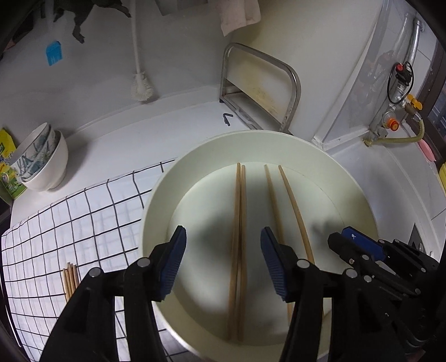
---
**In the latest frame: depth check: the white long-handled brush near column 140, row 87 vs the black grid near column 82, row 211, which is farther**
white long-handled brush

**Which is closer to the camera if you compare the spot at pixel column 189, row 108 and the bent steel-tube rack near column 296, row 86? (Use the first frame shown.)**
bent steel-tube rack near column 296, row 86

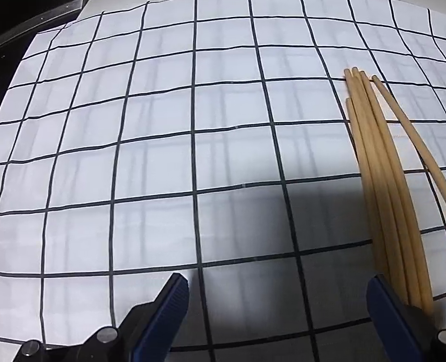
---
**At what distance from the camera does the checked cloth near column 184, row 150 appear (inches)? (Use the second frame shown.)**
6.5

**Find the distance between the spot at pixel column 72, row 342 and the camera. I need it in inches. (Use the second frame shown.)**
4.7

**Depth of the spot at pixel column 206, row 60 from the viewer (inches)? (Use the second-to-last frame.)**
12.7

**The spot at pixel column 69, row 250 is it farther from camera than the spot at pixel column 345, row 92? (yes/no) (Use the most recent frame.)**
No.

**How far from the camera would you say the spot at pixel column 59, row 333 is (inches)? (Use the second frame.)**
4.8

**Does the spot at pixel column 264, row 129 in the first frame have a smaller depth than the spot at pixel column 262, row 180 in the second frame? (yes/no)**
No.

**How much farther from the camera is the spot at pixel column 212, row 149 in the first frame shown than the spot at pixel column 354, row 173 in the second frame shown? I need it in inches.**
2.7

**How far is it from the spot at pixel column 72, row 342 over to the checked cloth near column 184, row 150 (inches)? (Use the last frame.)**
4.8

